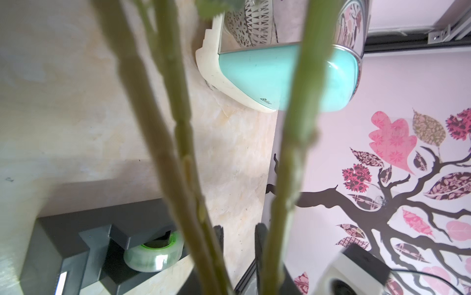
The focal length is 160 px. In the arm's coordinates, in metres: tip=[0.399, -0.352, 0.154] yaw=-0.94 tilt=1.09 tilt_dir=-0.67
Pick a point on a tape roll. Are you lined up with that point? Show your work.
Tape roll: pixel (146, 259)
Spot straight below the gripper: (112, 182)
Error right in the picture ~ -0.011 m (measured in the arm's xy plane; from this camera angle, the point appears right of the landing spot)
Error up in the picture ~ -0.047 m
Picture right, in the arm's axes = (cos(yaw), sin(yaw)) = (cos(-0.94), sin(-0.94)) = (0.590, -0.808)
Picture up, in the arm's axes = (-sin(yaw), cos(yaw)) = (0.808, 0.590)
Move = error right * picture right + error up * picture up = -0.011 * (0.590, -0.808) + (-0.047) * (0.808, 0.590) = (-0.044, -0.019) m
Goal = tip + move = (0.399, -0.352) + (-0.044, -0.019) = (0.355, -0.371) m
Distance to move = sqrt((-0.044)**2 + (-0.019)**2) = 0.048 m
Lined up (within 0.02 m)? 0.048 >= 0.02, so no
